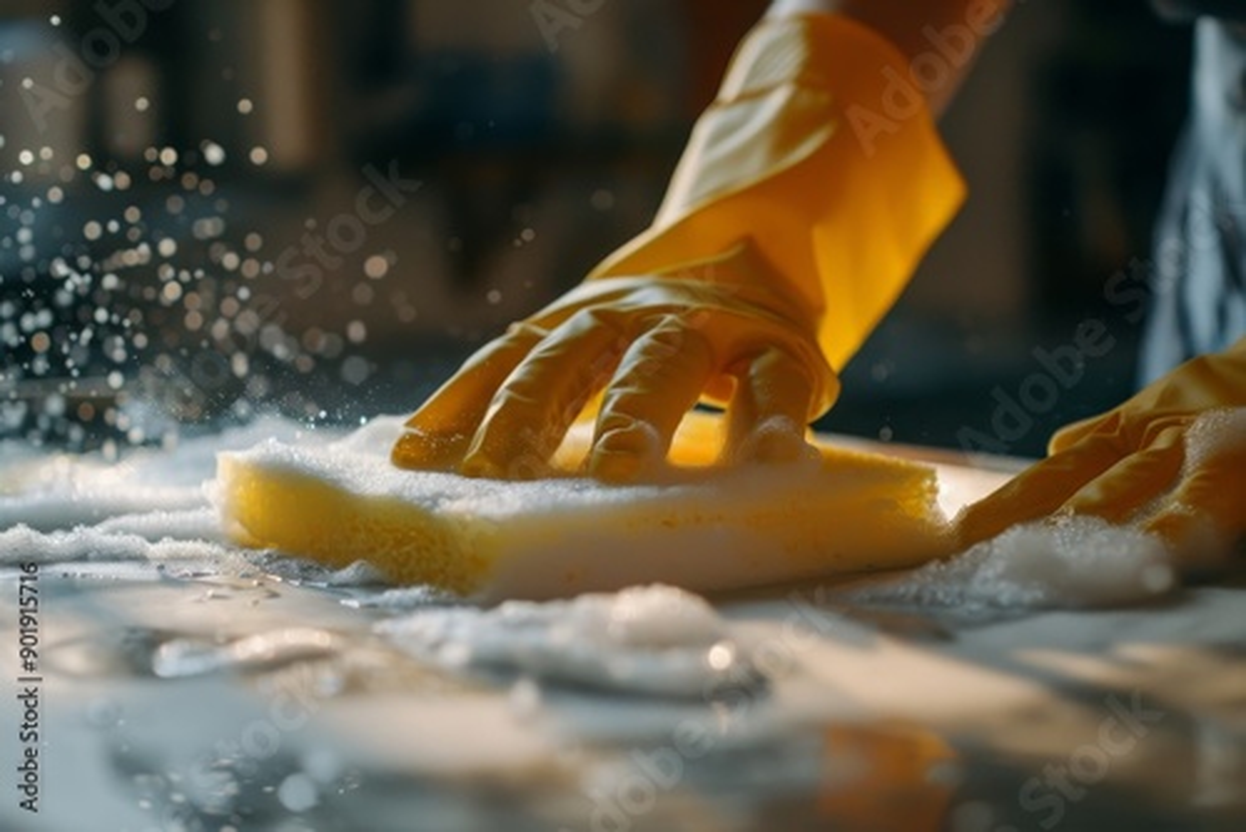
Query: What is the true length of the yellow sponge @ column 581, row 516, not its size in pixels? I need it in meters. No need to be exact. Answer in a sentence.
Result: Along its longest axis, the yellow sponge @ column 581, row 516 measures 0.18 metres.
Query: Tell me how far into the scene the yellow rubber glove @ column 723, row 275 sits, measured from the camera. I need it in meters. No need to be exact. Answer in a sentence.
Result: The yellow rubber glove @ column 723, row 275 has a depth from the camera of 0.70 metres.
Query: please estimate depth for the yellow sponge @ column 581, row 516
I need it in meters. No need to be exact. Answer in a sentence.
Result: Looking through the camera, the yellow sponge @ column 581, row 516 is about 0.58 metres away.
